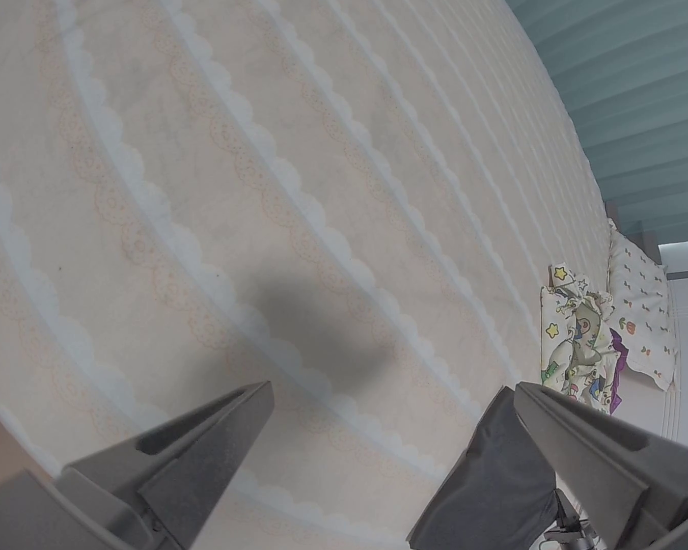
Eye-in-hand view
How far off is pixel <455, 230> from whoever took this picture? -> 24.4 centimeters
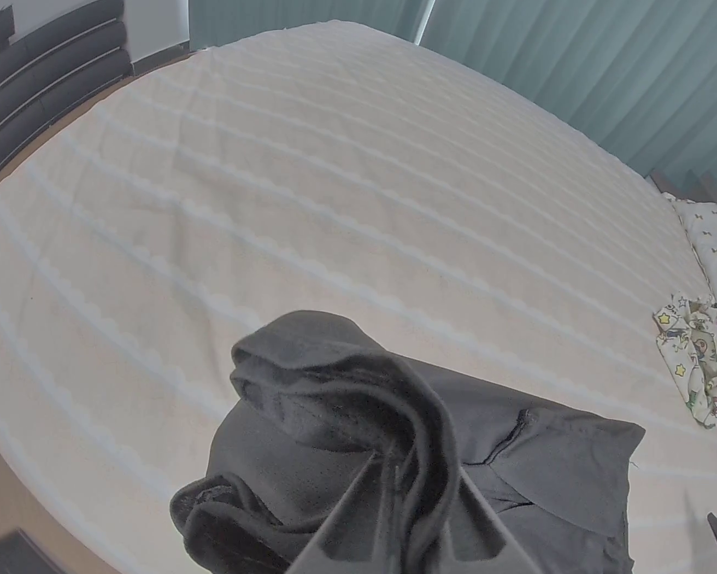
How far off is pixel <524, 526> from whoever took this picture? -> 16.0 centimeters
